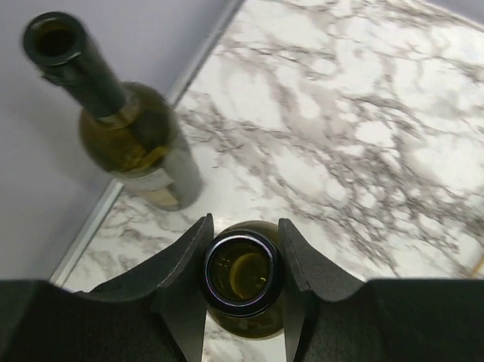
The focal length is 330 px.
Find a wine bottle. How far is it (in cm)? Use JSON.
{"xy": [130, 133], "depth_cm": 22.4}
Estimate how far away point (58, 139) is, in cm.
32.1
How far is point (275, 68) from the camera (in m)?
0.481
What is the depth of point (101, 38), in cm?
31.7
